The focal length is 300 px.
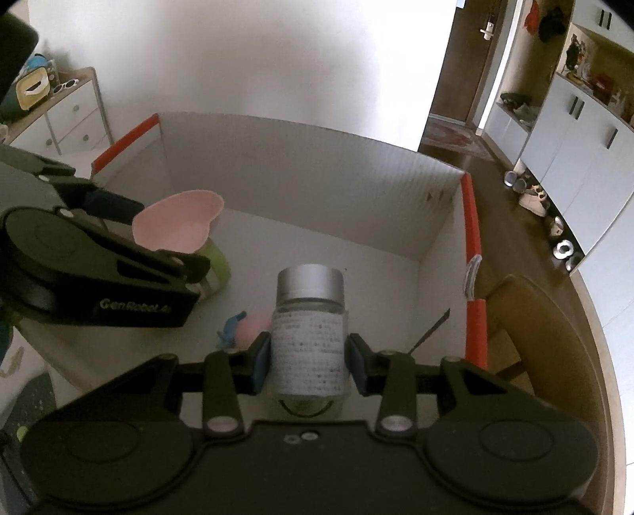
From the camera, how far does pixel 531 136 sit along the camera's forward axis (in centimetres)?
148.0

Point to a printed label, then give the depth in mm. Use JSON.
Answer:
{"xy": [307, 332], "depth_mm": 128}

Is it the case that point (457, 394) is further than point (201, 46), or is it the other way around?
point (201, 46)

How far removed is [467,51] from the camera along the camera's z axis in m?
1.666

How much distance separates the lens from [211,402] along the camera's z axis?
0.227ft

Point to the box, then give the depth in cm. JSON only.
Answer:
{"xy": [309, 170], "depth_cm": 22.5}

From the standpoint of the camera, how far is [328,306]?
140 mm

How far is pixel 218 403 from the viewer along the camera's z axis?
69 millimetres

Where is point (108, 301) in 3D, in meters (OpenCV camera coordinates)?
(-0.065, 0.010, 0.078)

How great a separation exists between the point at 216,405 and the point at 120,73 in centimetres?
119.9

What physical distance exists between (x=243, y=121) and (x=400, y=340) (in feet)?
0.686

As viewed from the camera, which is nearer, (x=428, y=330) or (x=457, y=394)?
(x=457, y=394)

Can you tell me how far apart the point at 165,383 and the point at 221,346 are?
0.126m

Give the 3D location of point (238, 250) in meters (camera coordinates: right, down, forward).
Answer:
(-0.064, -0.017, 0.255)

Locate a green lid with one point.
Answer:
(216,265)

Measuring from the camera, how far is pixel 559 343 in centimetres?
19.9

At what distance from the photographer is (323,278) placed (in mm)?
144

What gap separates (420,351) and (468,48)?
2.669 m

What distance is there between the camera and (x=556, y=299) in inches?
45.06

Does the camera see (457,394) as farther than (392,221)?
No
